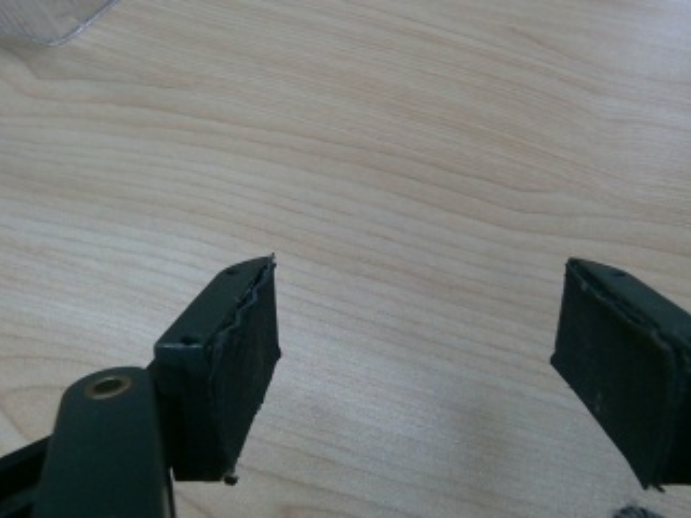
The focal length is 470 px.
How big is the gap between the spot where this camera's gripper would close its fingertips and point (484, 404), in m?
0.047

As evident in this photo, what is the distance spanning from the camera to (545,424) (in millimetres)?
128

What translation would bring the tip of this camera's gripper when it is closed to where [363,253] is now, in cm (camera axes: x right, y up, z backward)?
(-1.0, 0.8, -4.8)

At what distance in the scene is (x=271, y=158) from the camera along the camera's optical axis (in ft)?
0.600

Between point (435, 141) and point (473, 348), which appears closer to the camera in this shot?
point (473, 348)

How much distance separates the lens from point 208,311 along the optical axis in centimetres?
7.5

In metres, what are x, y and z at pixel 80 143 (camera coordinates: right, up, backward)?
(-0.103, 0.045, -0.190)

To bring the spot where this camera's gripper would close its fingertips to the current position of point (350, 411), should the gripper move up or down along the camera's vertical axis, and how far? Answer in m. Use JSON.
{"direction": "down", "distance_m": 0.037}

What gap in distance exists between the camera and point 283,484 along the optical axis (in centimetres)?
12.4

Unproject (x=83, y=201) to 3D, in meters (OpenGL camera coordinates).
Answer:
(-0.094, 0.021, -0.175)

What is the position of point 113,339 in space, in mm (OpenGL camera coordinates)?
(-70, -25, -147)

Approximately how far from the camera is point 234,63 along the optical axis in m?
0.213

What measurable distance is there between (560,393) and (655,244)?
0.068 metres

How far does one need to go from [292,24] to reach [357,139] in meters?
0.081

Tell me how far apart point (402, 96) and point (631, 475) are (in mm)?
159

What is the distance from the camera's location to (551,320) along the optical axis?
14.4 centimetres

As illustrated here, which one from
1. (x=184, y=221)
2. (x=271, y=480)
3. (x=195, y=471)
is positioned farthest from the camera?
(x=184, y=221)

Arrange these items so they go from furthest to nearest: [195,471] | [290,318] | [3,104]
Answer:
[3,104] > [290,318] > [195,471]

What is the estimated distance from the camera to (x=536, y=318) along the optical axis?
0.475ft

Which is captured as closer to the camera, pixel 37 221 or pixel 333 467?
pixel 333 467

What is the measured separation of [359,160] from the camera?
0.594 ft

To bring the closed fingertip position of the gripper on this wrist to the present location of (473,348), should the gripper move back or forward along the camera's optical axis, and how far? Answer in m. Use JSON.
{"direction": "forward", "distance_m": 0.029}

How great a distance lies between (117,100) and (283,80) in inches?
2.74

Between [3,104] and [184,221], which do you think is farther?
[3,104]

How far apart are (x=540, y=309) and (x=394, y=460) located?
6.6cm

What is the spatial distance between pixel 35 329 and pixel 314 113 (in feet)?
0.408

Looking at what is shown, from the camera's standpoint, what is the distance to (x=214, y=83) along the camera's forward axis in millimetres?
207
